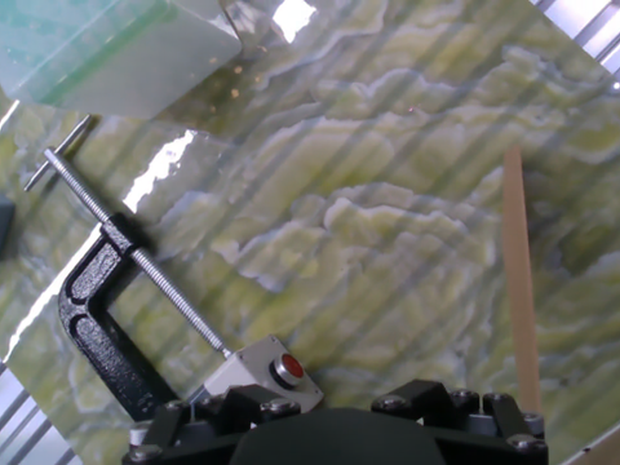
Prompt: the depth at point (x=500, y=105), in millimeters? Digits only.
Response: 445

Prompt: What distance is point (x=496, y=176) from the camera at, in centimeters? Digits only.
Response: 45.0

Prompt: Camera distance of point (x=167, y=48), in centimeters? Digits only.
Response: 44.7

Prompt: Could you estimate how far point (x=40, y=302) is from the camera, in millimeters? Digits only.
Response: 613

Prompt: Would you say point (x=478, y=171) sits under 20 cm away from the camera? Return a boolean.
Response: false

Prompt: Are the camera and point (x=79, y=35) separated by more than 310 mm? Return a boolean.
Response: true

